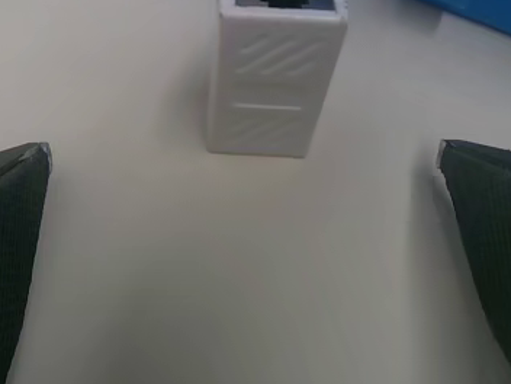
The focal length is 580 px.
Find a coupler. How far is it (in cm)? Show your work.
Location: (278, 54)
Edge pixels: (218, 49), (337, 60)
Size in the image = √((337 − 218)² + (60 − 49)²) = 120 px
Physical size ≈ 2.0 cm
Distance = focal length × physical size / size in the image = 580 × 2.0 / 120 = 9.7 cm
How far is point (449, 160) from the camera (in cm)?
9.5
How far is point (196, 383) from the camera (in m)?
0.085
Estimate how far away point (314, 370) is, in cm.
8.7
